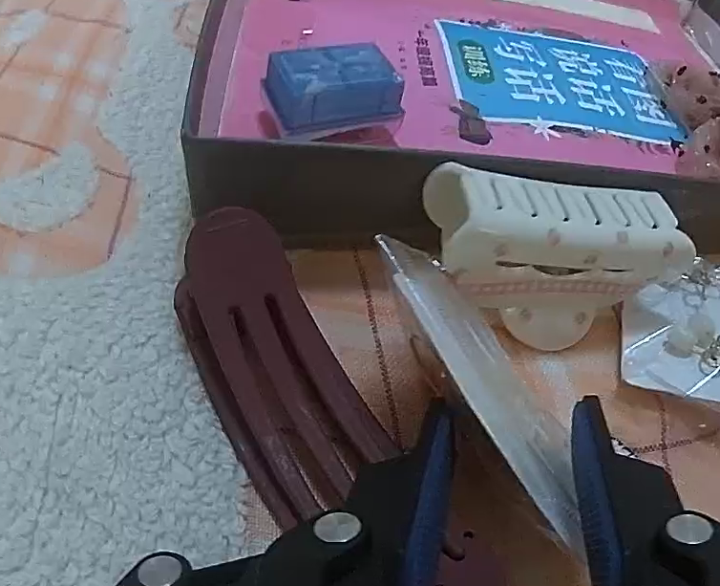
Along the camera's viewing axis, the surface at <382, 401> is 14.0 cm out.
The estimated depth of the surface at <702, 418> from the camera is 14.5 cm.
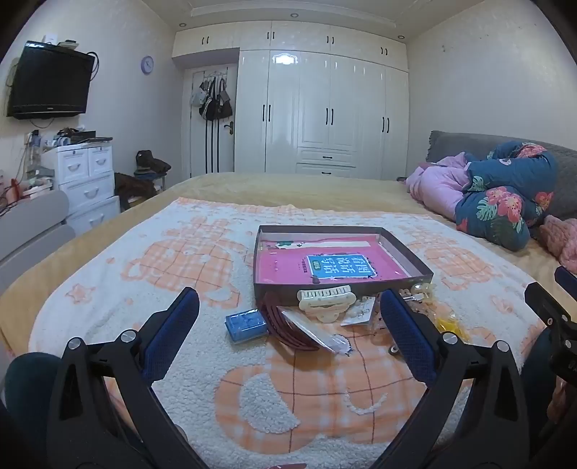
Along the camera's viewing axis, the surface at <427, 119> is 213.5 cm out.
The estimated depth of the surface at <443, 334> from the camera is 6.1 cm.
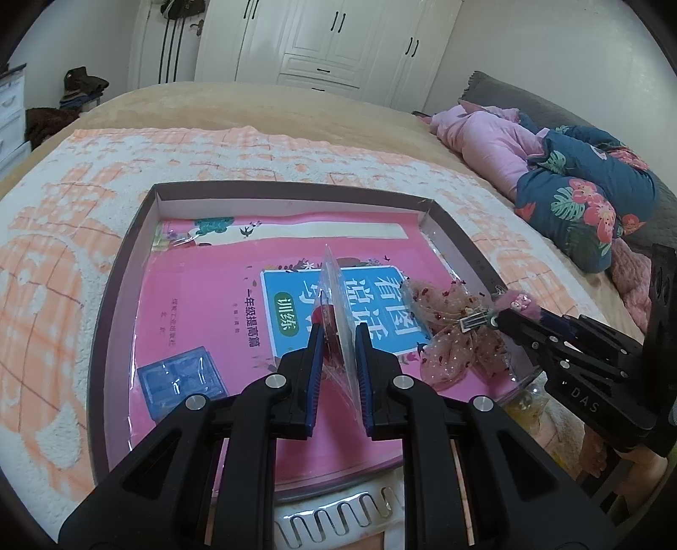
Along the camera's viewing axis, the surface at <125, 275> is 12.6 cm out.
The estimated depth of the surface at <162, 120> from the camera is 40.6 cm.
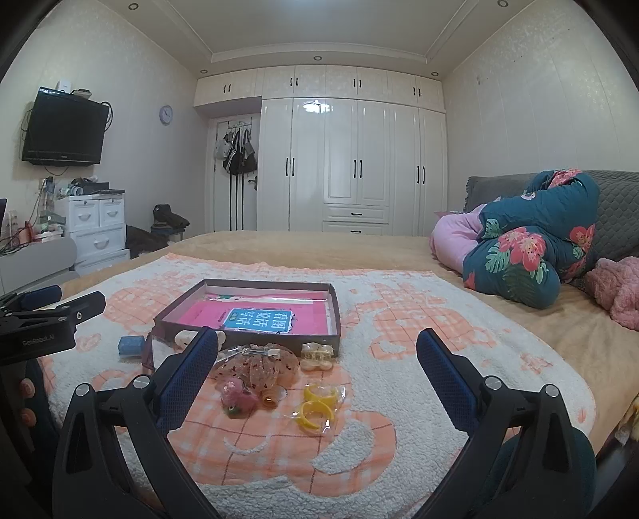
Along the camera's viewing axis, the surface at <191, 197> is 298.2 cm out.
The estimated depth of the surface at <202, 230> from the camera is 337.8 cm.
